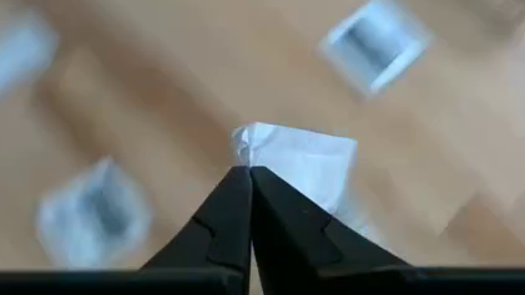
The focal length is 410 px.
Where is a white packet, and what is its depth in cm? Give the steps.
Pixel: (96, 215)
Endpoints: (46, 251), (139, 191)
Apparent size = sqrt((139 - 46)^2 + (251 - 191)^2) = 111 px
True size: about 6.4 cm
Distance = focal length * true size / apparent size = 410 * 6.4 / 111 = 23.6 cm
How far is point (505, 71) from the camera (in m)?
0.264
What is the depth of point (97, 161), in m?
0.249
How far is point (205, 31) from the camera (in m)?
0.272
